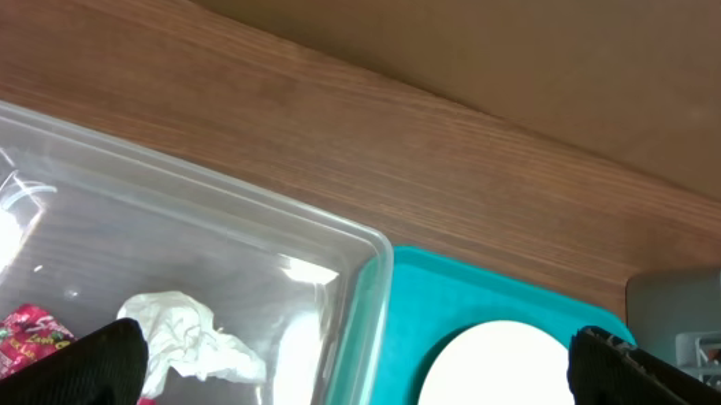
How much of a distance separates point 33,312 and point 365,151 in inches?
12.31

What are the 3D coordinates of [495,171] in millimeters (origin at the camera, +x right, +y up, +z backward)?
(154, 35, -505)

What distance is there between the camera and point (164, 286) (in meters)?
0.365

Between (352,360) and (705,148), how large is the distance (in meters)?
0.462

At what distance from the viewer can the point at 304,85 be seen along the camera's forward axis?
1.558 ft

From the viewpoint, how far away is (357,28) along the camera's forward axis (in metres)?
0.453

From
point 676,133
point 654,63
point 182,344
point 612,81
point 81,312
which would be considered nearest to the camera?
point 182,344

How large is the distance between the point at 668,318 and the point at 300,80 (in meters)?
0.447

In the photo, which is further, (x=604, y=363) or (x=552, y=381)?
(x=552, y=381)

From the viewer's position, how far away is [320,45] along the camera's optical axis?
48.9 centimetres

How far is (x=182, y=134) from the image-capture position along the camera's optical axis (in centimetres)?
42.0

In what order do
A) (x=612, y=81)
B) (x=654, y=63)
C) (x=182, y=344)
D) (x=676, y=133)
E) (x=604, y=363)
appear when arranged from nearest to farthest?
(x=604, y=363)
(x=182, y=344)
(x=654, y=63)
(x=612, y=81)
(x=676, y=133)

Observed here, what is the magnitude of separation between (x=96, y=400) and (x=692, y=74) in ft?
1.654

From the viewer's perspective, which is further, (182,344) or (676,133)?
(676,133)

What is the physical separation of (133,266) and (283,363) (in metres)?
0.147

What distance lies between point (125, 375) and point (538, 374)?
42.7cm

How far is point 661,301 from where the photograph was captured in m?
0.454

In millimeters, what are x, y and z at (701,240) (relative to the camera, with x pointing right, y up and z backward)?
(429, -47, -557)

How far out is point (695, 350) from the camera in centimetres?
40.9

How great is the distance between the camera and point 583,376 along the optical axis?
3.59 inches

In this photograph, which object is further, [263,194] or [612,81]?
[612,81]

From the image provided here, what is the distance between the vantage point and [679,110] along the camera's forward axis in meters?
0.449

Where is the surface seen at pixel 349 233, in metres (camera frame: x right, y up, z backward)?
(-0.008, -0.022, -0.325)
